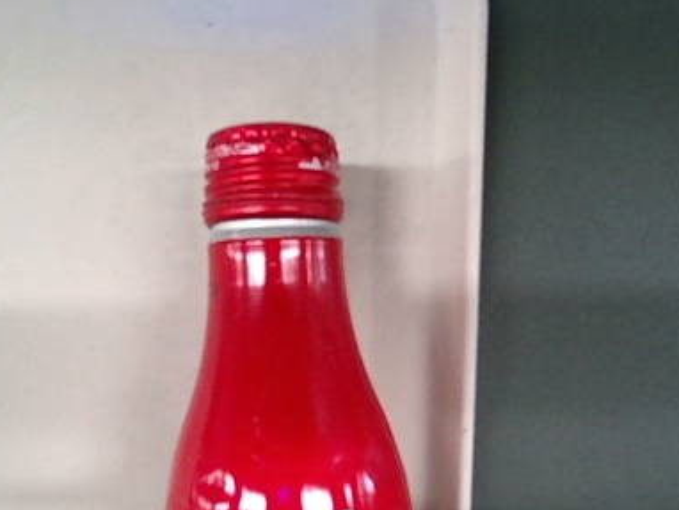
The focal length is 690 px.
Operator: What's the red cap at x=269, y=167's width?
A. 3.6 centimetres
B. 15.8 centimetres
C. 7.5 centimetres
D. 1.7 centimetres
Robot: D
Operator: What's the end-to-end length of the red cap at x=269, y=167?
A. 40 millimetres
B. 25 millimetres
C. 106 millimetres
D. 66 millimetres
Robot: B
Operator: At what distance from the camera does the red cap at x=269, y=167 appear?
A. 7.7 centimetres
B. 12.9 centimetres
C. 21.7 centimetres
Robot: B
